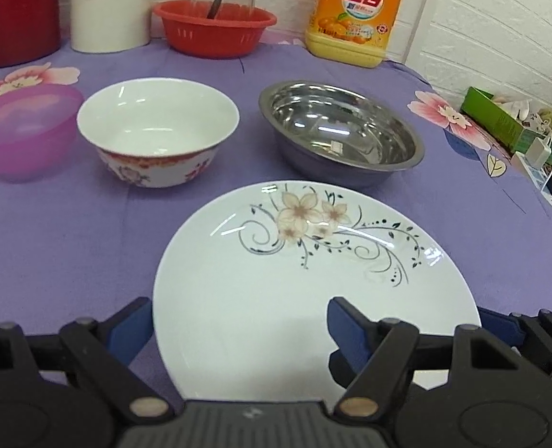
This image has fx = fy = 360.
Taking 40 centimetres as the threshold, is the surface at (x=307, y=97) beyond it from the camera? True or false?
false
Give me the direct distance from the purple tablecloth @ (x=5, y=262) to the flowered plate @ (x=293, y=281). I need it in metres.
0.18 metres or so.
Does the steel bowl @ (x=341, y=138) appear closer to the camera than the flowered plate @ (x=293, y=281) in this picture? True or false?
false
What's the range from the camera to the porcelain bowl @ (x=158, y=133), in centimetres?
I'd estimate 27 centimetres.
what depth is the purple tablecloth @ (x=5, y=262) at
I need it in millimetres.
Roughly 171 millimetres.
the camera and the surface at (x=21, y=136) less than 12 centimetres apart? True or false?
false
